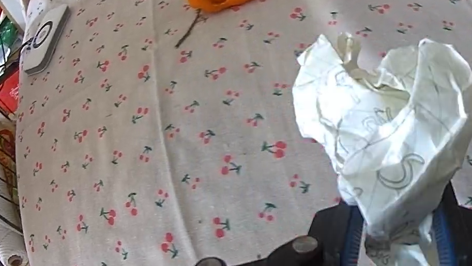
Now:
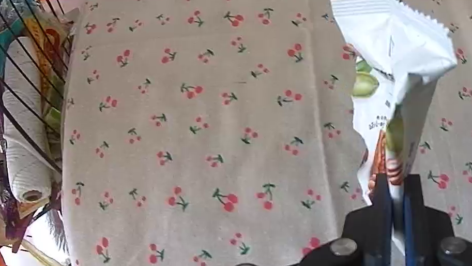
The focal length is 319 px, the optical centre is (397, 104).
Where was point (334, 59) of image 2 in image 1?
[173, 66]
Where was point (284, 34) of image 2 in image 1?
[136, 62]
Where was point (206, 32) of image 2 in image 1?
[86, 85]
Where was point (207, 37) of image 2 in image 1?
[87, 89]
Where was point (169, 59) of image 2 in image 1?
[66, 117]
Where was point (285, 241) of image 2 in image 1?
[149, 241]
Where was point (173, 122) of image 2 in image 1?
[73, 165]
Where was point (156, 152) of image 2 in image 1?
[67, 193]
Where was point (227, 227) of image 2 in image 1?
[112, 239]
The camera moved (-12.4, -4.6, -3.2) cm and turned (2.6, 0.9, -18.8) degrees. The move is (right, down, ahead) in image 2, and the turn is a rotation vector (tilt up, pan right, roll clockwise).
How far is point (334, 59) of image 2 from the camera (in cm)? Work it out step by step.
Same point in image 1: (173, 66)
Lens distortion: too large to triangulate
Depth ≈ 25.1 cm
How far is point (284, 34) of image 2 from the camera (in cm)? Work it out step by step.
Same point in image 1: (136, 62)
Lens distortion: too large to triangulate
Depth ≈ 24.6 cm
